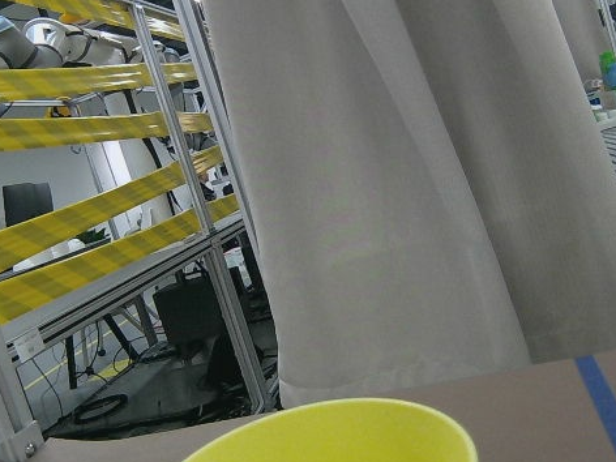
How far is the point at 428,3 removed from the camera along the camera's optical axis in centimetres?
86.8

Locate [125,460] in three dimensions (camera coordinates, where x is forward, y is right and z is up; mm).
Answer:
(398, -119, -150)

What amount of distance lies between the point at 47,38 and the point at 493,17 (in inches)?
60.29

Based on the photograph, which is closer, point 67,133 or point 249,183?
point 249,183

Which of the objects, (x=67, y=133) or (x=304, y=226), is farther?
(x=67, y=133)

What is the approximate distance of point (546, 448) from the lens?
0.28m

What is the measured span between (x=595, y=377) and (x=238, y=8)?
789 millimetres

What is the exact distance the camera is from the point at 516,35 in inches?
30.53

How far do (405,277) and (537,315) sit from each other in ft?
0.64

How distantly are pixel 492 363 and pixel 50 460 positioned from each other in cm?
62.7

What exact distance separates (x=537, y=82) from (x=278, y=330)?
52.6cm

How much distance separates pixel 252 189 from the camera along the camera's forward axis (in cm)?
95.3

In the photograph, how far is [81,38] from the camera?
6.612 ft

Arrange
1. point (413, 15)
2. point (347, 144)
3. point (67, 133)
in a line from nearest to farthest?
point (413, 15), point (347, 144), point (67, 133)

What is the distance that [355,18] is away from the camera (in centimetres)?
81.5

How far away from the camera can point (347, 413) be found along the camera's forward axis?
0.18m

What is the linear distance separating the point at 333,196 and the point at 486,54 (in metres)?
0.30

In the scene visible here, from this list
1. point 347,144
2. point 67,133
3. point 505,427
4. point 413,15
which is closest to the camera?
point 505,427

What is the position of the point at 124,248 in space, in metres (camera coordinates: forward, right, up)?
(1.801, -0.550, -0.053)

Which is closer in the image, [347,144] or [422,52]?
[422,52]

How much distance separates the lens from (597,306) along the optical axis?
33.57 inches

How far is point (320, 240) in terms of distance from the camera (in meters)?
0.97

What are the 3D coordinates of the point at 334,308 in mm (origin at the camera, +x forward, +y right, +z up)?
(977, 43, -124)
